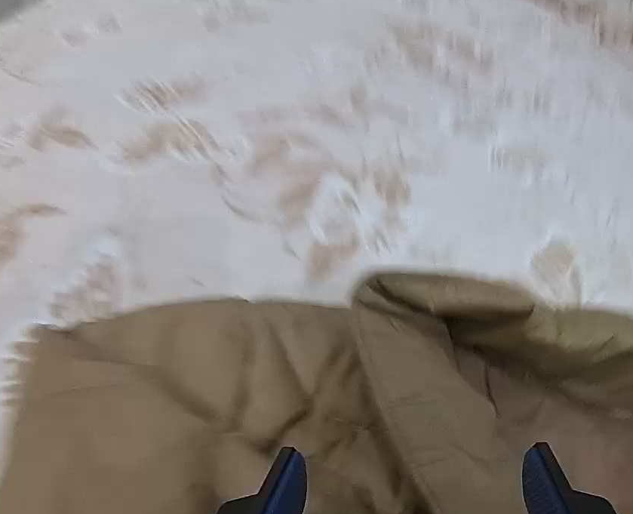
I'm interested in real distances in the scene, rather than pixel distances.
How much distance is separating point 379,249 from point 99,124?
22.7cm

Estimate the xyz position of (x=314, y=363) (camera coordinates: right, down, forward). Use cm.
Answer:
(-0.1, 4.5, 19.8)

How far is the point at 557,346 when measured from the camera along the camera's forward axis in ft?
0.61

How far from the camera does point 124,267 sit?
243 mm

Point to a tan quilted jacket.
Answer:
[202, 438]

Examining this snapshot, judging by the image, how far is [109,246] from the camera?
250mm

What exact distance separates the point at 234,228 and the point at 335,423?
134mm

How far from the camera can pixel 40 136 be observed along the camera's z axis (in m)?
0.30

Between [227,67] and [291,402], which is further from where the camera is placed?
[227,67]

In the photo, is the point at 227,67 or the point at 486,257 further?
the point at 227,67

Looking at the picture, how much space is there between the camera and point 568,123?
1.466 feet

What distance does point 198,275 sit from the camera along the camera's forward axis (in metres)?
0.25

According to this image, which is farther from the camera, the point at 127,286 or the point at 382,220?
the point at 382,220

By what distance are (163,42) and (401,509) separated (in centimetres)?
43.0

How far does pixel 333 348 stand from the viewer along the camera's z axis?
20.5 cm

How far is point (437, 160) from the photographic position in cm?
34.5

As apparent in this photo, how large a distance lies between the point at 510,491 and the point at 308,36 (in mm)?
443

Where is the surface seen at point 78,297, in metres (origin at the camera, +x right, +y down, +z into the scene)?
(-0.128, 0.015, 0.227)
